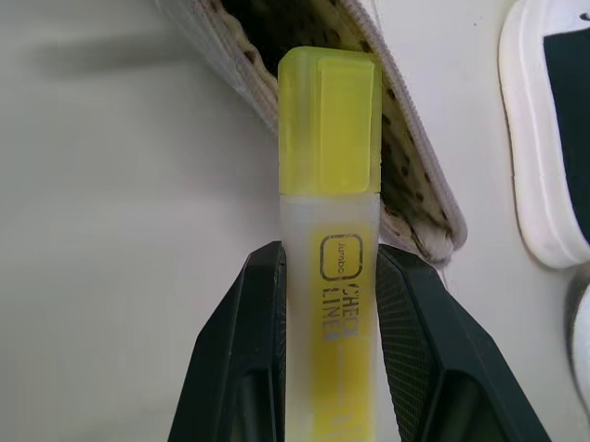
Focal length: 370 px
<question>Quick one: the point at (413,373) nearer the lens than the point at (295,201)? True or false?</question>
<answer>true</answer>
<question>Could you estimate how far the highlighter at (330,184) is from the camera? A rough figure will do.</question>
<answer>9 centimeters</answer>
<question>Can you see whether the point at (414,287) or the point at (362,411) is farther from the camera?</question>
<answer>the point at (362,411)</answer>
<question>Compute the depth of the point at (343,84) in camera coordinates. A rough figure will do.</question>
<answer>9 centimeters</answer>
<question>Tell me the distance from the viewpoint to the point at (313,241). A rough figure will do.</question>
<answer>9 centimeters</answer>
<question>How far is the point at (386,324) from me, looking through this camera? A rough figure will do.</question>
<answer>8 centimeters</answer>
